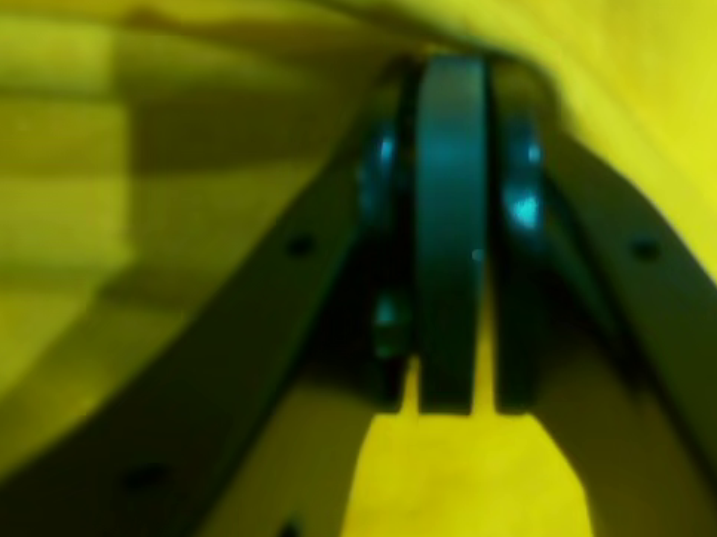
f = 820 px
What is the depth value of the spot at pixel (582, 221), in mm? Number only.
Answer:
82
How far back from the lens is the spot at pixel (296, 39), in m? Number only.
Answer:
0.104
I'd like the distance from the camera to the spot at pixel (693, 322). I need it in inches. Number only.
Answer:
2.7
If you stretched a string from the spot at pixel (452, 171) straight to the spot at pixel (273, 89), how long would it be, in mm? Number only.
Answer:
31
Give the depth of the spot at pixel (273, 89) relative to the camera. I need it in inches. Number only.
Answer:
4.1
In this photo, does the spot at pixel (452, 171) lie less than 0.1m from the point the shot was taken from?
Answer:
yes
